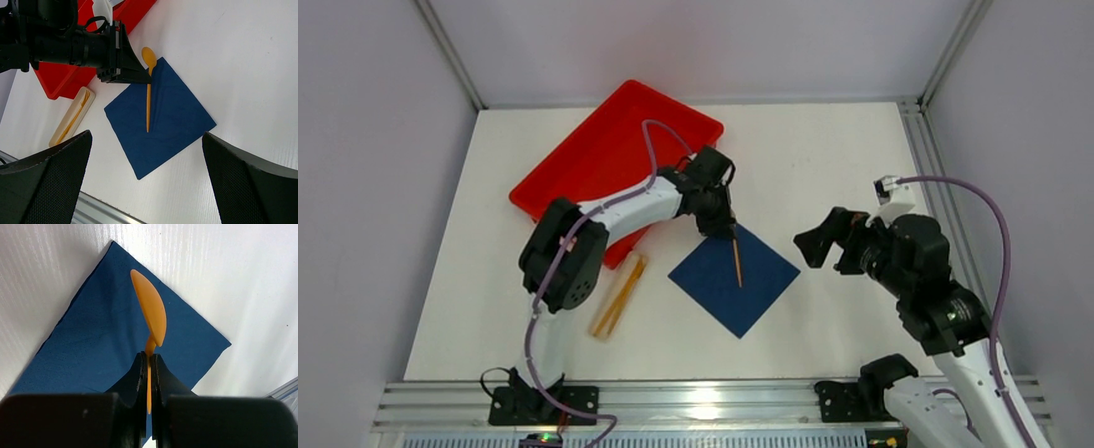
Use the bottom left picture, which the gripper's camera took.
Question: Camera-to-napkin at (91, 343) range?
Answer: 16.6 centimetres

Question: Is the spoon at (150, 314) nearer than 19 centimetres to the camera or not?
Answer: Yes

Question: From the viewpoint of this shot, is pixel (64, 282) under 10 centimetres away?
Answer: No

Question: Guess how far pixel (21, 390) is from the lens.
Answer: 16.0 centimetres

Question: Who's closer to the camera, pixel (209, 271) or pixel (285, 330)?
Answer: Pixel (209, 271)

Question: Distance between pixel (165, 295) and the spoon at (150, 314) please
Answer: 6.3 centimetres

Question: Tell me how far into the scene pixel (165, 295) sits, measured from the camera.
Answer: 17.6 centimetres

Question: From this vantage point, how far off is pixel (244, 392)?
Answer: 38.3 centimetres

